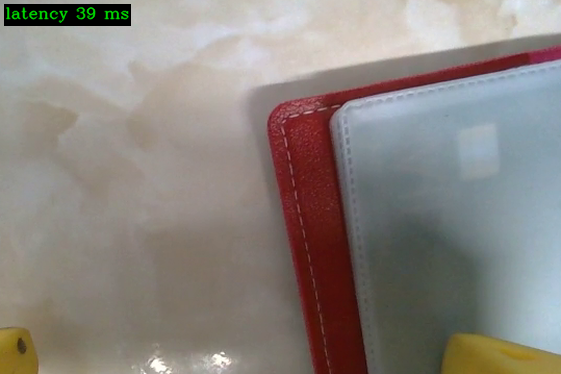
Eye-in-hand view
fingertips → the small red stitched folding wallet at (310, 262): 3 centimetres.
